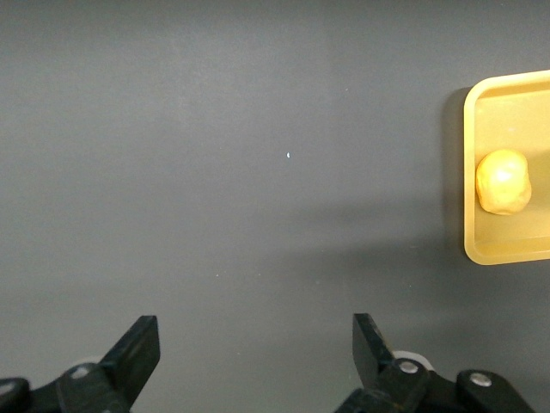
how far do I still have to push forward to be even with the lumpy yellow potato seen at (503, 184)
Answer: 28.3 centimetres in the pointing direction.
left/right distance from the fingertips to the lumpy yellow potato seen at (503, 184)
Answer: Just about 31.0 centimetres right.
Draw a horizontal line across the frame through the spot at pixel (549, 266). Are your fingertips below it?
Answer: Yes.
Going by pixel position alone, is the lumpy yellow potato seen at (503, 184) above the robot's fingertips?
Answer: Yes.
